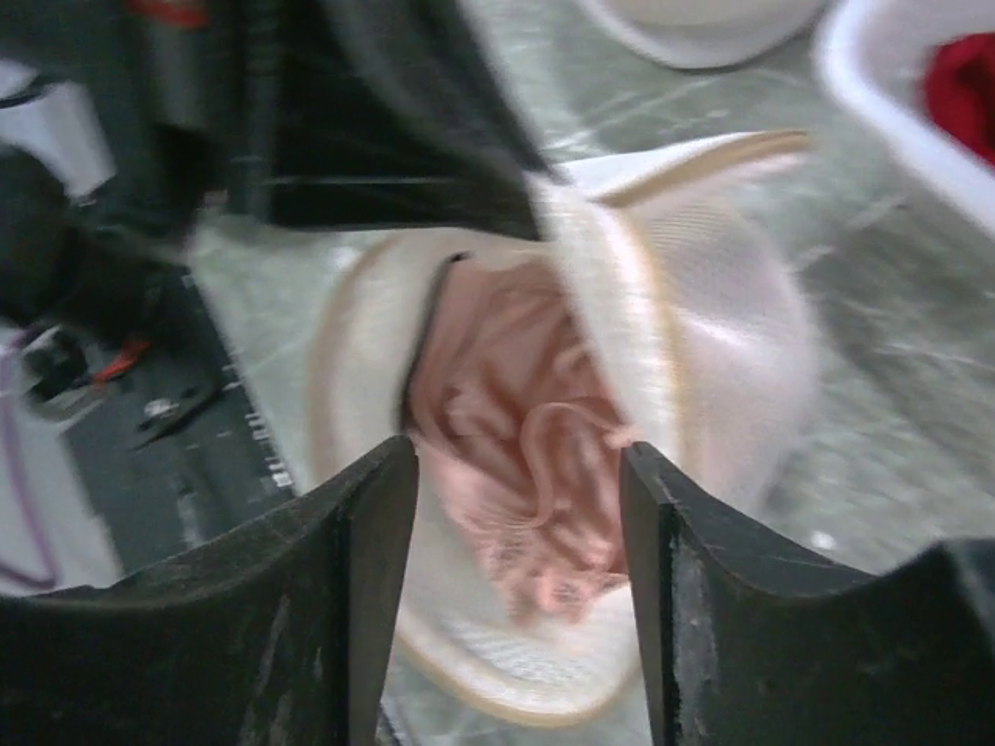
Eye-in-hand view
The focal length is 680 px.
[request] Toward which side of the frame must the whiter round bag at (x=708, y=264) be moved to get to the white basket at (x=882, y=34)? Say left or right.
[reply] right
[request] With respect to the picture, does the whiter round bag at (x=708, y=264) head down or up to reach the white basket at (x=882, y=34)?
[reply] up
